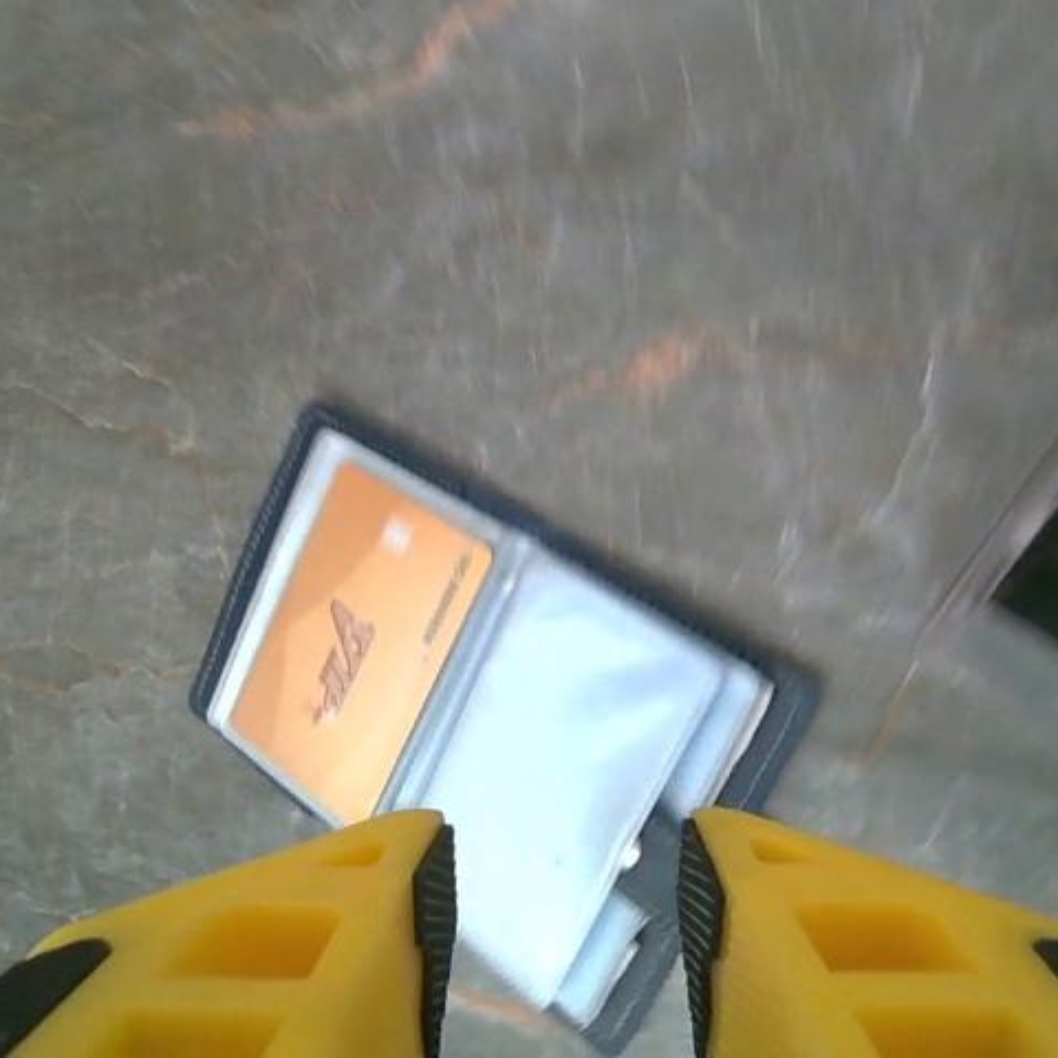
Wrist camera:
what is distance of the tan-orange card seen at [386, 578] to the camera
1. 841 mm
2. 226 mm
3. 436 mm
2. 226 mm
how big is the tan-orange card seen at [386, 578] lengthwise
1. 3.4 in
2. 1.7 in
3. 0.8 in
1. 3.4 in
